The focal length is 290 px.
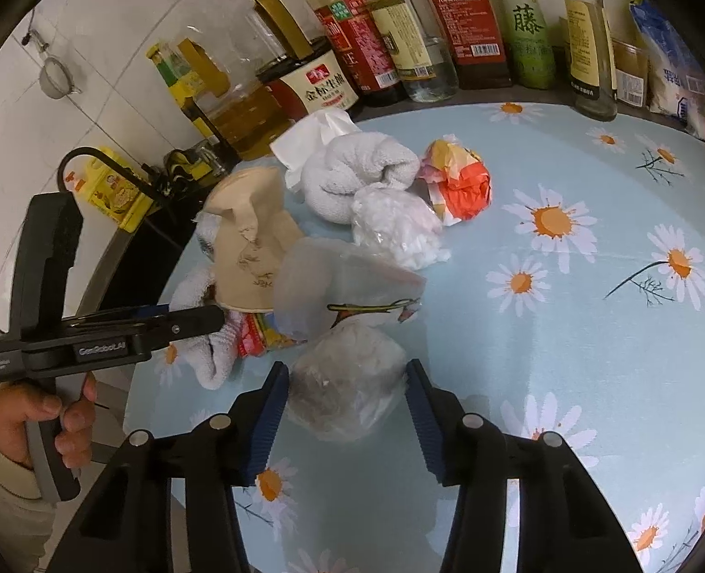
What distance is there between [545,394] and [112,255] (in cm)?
84.7

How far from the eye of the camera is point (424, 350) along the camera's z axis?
5.69 inches

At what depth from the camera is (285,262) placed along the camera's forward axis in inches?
5.49

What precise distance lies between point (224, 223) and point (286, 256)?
5.3cm

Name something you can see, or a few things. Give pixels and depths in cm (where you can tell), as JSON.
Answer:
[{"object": "crumpled clear plastic bag", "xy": [347, 384]}, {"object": "red-orange wrapper", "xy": [463, 186], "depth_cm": 14.2}, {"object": "rolled white towel", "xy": [356, 177], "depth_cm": 18.9}]

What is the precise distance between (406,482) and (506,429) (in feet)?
0.179

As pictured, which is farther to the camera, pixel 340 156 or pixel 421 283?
pixel 340 156

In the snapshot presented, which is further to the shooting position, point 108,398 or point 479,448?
point 108,398

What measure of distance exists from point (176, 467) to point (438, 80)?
1.169 feet

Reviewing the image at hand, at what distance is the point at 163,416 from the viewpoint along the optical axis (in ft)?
0.669

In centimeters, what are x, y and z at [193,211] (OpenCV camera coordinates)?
(-31.6, -15.4, 49.3)

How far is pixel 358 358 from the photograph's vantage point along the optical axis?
0.349 feet

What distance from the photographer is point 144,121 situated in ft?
1.462

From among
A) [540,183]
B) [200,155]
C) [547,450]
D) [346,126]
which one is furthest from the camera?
[200,155]

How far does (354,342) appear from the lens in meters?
0.113

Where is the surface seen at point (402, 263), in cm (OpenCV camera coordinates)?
(2.7, -1.3, 15.1)

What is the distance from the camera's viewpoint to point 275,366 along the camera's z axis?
113 mm

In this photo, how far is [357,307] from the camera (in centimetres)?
12.0
